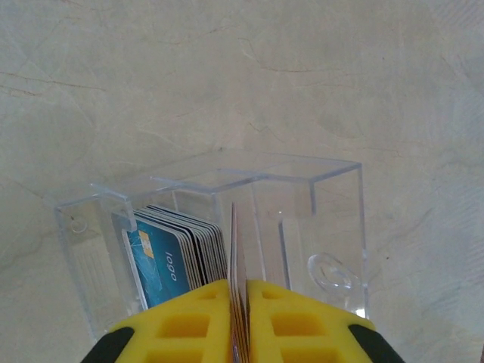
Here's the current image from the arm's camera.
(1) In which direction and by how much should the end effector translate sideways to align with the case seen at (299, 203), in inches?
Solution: Right: 1.8 in.
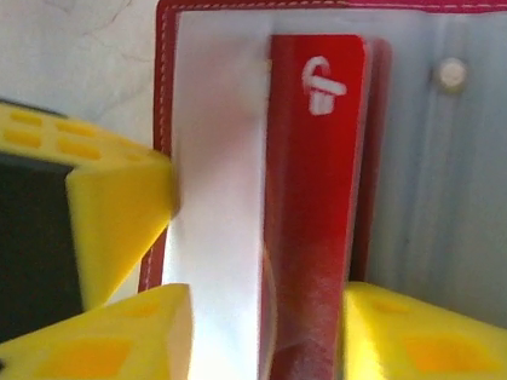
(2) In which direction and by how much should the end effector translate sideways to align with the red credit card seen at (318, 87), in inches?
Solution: Right: 0.4 in.
